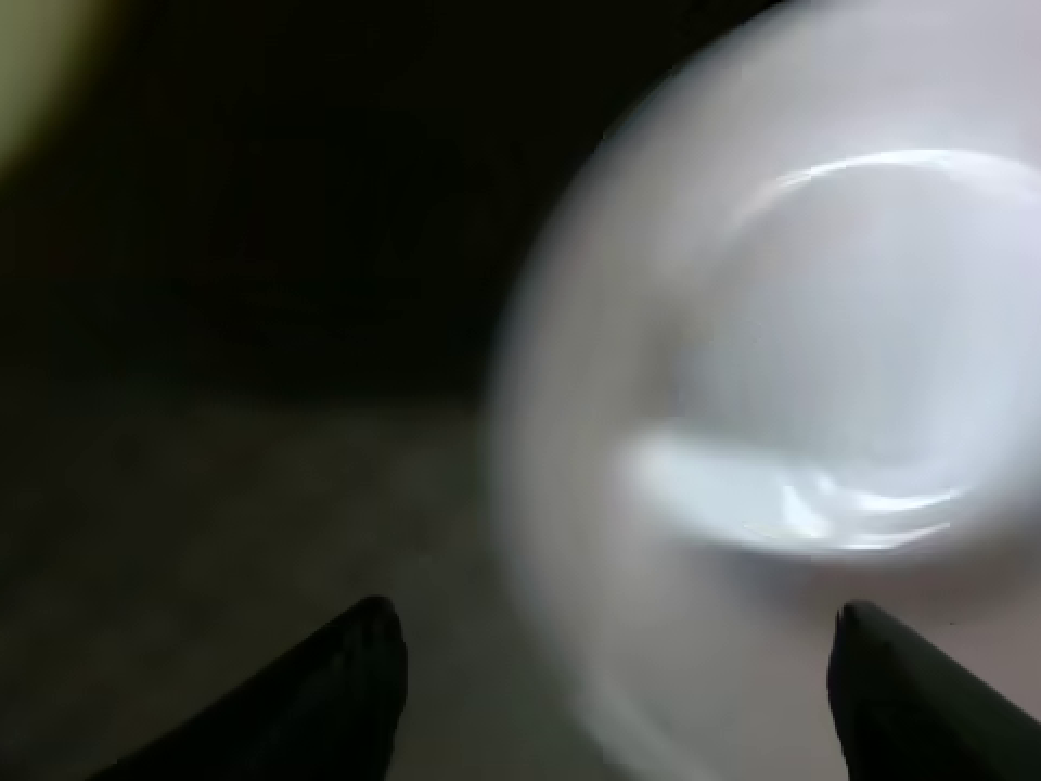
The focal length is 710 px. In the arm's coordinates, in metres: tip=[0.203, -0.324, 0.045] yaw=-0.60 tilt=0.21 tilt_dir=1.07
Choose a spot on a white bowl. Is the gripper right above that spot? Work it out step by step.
White bowl: pixel (888, 434)
Spot straight below the gripper: (609, 496)
Offset right in the picture ≈ 0.054 m
Offset up in the picture ≈ 0.014 m
Picture right, in the arm's axes = (cos(yaw), sin(yaw)) = (cos(-0.60), sin(-0.60)) = (0.825, -0.565)
Picture up, in the arm's axes = (-sin(yaw), cos(yaw)) = (0.565, 0.825)
Move = offset right * picture right + offset up * picture up = 0.054 * (0.825, -0.565) + 0.014 * (0.565, 0.825) = (0.052, -0.019) m
New position = tip + move = (0.203, -0.324) + (0.052, -0.019) = (0.255, -0.343) m
Distance to move = sqrt(0.052^2 + (-0.019)^2) = 0.055 m
Lined up (within 0.02 m)? 0.055 >= 0.02, so no
